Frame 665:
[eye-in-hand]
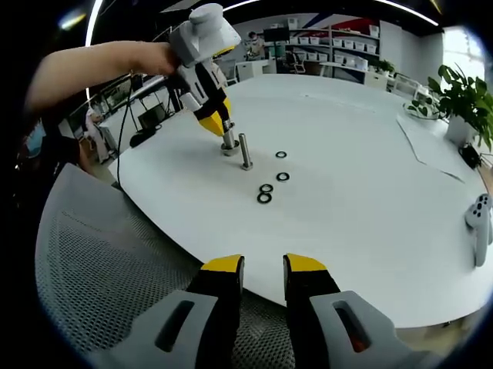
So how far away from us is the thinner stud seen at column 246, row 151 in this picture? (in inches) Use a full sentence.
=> The camera sees the thinner stud seen at column 246, row 151 at a depth of 9.6 in.
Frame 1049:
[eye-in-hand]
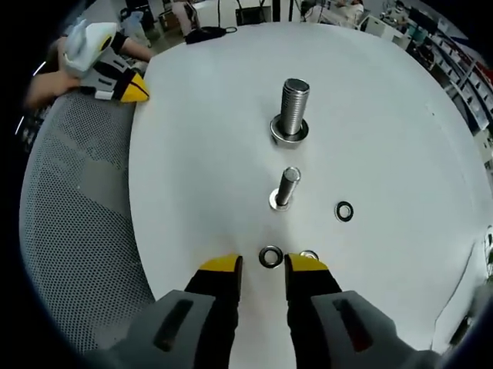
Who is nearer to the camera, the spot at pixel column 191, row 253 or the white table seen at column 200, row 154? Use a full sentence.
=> When the spot at pixel column 191, row 253 and the white table seen at column 200, row 154 are compared by distance to the camera, the closer is the spot at pixel column 191, row 253.
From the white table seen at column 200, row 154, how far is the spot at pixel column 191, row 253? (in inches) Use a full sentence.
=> Between the white table seen at column 200, row 154 and the spot at pixel column 191, row 253, the distance is 3.9 in.
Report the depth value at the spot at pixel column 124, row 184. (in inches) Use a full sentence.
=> The z-distance from the camera to the spot at pixel column 124, row 184 is 6.4 in.
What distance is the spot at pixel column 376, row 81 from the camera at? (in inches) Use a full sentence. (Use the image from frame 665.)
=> Relative to the camera, the spot at pixel column 376, row 81 sits at a depth of 62.2 in.
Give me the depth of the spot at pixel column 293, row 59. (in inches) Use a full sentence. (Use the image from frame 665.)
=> The camera depth at the spot at pixel column 293, row 59 is 120.0 in.
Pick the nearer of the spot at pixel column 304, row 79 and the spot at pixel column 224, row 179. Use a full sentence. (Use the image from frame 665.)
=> Of the spot at pixel column 304, row 79 and the spot at pixel column 224, row 179, the lower depth value goes to the spot at pixel column 224, row 179.
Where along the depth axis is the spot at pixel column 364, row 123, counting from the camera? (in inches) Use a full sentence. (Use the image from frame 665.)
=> From the lens, the spot at pixel column 364, row 123 is about 13.4 in away.
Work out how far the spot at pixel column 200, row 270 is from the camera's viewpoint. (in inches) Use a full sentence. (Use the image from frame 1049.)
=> From the lens, the spot at pixel column 200, row 270 is about 3.3 in away.
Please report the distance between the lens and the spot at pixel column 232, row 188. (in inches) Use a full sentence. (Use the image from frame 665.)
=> As far as I can tell, the spot at pixel column 232, row 188 is 9.4 in from the camera.
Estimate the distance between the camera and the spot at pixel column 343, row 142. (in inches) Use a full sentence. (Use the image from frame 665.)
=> The camera is separated from the spot at pixel column 343, row 142 by 11.3 in.
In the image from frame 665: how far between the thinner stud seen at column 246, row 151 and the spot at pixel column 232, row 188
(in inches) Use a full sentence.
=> The distance of the thinner stud seen at column 246, row 151 from the spot at pixel column 232, row 188 is about 2.4 in.
